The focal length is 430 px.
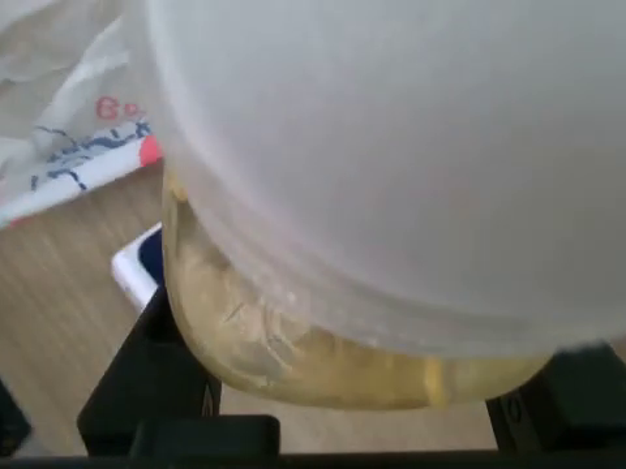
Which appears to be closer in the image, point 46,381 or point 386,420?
point 46,381

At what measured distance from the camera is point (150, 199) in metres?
0.31

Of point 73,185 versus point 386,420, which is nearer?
point 73,185

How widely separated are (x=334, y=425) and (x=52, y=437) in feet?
0.61

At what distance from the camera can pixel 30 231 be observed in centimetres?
27.5

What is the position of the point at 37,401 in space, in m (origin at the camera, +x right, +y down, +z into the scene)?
(-0.170, 0.103, 0.254)

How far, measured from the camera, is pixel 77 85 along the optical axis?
0.975 feet

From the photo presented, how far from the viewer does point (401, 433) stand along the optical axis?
33.1cm

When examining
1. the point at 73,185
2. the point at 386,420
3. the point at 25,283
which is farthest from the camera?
the point at 386,420

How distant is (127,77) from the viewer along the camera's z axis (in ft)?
1.05

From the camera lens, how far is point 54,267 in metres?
0.28

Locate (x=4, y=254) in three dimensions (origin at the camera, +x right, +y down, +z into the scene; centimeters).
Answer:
(-20.0, 1.3, 26.7)

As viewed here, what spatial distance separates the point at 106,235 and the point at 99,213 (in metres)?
0.02

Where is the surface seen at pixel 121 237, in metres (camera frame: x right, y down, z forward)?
(-0.135, 0.002, 0.294)

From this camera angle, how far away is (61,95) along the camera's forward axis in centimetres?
29.1

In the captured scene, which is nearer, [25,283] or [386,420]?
[25,283]

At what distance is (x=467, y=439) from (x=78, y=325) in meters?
0.31

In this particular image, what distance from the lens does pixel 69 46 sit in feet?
1.00

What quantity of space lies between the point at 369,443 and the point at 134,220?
0.24m

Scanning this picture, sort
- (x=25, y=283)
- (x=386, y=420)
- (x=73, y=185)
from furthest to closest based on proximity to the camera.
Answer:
(x=386, y=420)
(x=25, y=283)
(x=73, y=185)

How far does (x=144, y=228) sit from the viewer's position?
0.30 meters

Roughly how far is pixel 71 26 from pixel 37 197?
16.9 cm

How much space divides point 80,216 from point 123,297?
64 millimetres
